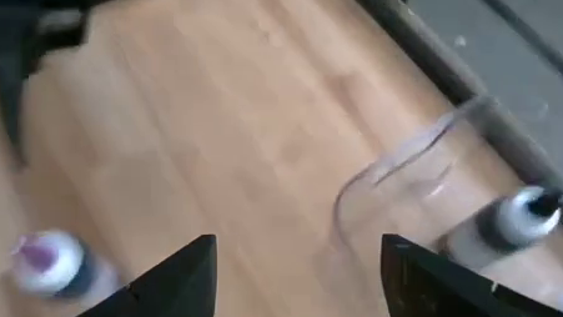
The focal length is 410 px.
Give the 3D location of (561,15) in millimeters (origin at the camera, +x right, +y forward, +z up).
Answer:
(1221, 1841, 623)

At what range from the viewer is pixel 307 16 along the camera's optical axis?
0.432 meters

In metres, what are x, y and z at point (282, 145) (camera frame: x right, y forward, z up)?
(0.001, 0.356, 0.011)

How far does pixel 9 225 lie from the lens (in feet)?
0.975

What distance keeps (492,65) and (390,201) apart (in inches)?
62.00

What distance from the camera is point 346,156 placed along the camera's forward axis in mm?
358

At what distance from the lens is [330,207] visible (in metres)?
0.333

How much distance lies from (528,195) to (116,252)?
0.924 ft

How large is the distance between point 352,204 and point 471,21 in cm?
172.3

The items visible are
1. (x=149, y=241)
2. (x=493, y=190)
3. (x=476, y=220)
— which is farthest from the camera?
(x=493, y=190)

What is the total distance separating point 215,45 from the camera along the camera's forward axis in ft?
1.316

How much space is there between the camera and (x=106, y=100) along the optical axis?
0.359 meters

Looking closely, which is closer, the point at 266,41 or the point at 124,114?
the point at 124,114

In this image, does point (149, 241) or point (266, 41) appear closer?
point (149, 241)

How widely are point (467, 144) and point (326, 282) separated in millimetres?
187

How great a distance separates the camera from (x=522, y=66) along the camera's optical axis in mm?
1681

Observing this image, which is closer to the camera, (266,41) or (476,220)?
(476,220)

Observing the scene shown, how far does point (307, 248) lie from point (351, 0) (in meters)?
0.280

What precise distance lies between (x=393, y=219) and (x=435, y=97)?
0.136 meters

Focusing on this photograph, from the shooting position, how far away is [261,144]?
0.354 metres

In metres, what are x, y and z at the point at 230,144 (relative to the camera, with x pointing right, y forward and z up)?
(-0.045, 0.351, 0.012)

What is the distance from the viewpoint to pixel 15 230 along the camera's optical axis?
0.970 feet

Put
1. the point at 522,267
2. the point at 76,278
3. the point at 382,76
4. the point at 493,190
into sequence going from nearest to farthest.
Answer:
the point at 76,278 → the point at 522,267 → the point at 493,190 → the point at 382,76
